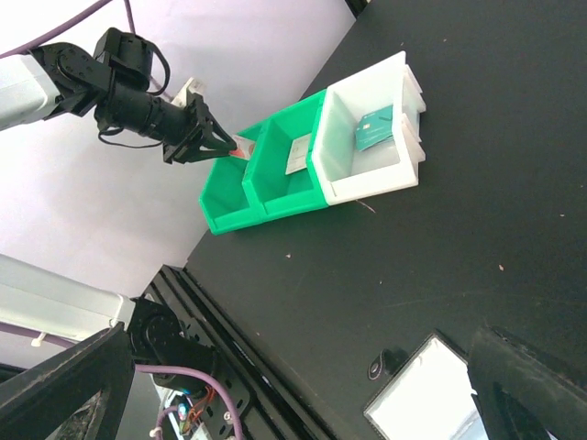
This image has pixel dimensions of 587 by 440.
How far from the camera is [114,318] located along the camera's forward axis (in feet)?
1.236

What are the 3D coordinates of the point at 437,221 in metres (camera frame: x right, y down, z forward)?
(0.158, 0.000, 0.382)

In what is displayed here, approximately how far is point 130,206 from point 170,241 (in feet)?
0.346

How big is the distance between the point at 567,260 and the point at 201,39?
2.089 feet

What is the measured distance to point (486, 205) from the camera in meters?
0.356

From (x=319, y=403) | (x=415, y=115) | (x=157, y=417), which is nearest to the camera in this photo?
(x=319, y=403)

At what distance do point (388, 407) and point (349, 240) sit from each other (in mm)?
197

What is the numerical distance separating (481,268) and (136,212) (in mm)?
577

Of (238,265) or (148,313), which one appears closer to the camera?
(148,313)

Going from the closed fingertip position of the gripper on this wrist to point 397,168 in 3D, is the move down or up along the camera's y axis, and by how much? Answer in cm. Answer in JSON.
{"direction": "up", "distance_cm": 9.3}

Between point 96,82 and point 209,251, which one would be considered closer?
point 96,82

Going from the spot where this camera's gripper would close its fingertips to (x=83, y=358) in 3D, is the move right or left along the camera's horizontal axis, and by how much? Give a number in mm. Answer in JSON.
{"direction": "left", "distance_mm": 46}

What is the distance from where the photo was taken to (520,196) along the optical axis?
33.9 centimetres

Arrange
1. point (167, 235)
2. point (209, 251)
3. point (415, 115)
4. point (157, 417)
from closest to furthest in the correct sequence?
1. point (415, 115)
2. point (157, 417)
3. point (209, 251)
4. point (167, 235)

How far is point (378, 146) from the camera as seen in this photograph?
1.615 feet

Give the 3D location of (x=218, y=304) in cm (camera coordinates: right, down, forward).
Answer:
(-10.9, 12.9, 55.3)

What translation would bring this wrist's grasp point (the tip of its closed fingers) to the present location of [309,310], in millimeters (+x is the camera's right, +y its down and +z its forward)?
(21, 74, 336)

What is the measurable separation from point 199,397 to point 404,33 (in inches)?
25.42

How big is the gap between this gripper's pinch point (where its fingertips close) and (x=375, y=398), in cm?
25.9

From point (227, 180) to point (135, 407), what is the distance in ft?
1.289

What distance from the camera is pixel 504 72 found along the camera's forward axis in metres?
0.428

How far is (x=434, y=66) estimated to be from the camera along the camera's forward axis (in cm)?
51.5

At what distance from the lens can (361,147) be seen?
0.503 meters

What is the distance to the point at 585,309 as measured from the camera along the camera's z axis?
264 mm

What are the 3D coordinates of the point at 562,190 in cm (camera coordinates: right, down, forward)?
(24.5, -2.8, 31.8)

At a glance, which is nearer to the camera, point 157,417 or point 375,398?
point 375,398

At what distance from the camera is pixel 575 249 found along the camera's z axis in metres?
0.289
